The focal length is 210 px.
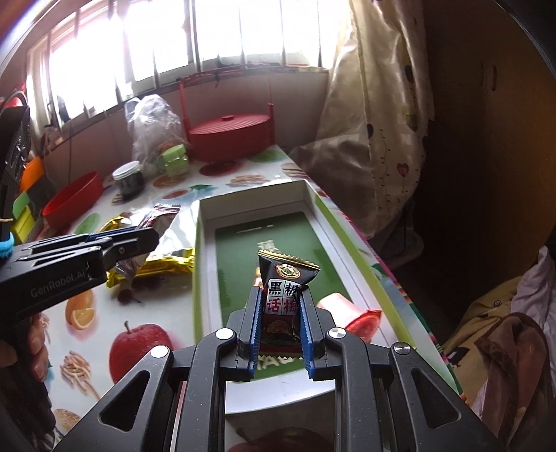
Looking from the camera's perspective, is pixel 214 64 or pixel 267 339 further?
pixel 214 64

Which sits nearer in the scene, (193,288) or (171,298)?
(193,288)

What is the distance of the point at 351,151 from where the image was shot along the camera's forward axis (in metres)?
0.574

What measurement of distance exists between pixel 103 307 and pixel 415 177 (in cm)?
75.3

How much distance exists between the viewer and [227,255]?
9.42 inches

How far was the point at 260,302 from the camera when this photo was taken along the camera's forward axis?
0.106 metres

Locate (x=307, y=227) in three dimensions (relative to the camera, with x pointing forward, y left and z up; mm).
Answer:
(265, -37, 12)

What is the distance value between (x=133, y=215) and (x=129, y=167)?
0.135 metres

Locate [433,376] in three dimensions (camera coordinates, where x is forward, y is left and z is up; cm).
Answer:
(4.6, -5.3, -4.8)

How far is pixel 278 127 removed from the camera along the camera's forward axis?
66.8 centimetres

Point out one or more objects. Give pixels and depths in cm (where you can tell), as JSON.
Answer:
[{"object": "pink jelly cup", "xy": [351, 313], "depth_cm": 14.2}, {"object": "black plum candy", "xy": [283, 296], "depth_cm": 11.0}, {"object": "red bowl", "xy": [73, 202]}]

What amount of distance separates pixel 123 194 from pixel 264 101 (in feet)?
1.671

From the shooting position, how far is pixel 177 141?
45.4 cm

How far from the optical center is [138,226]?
0.151m

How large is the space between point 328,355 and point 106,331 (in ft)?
0.786

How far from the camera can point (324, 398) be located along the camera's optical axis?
12.4 centimetres

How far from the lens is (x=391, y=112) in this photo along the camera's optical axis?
0.473 meters
